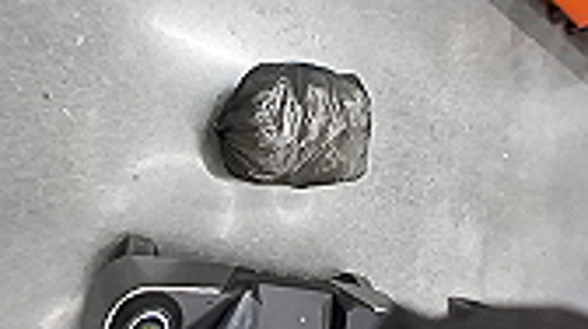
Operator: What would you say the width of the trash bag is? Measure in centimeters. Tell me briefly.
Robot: 31.8 cm wide.
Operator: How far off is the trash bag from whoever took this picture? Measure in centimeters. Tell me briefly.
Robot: Estimated at 63.0 cm.
